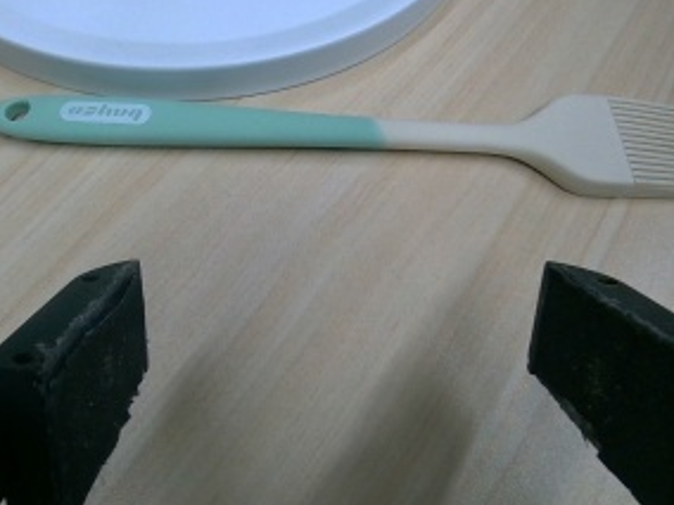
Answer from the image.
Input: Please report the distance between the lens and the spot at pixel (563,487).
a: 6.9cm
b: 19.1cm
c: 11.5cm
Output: c
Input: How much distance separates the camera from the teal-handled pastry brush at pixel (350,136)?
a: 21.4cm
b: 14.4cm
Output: b
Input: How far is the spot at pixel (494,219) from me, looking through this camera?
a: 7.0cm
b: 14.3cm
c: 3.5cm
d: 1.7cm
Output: b
